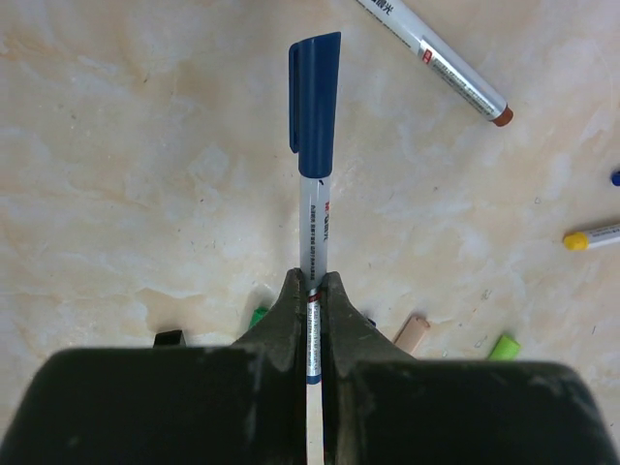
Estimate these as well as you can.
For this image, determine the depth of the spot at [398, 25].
approximately 14.2cm

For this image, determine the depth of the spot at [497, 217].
approximately 20.5cm

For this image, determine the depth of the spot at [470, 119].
approximately 17.7cm

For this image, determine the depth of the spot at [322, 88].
approximately 10.0cm

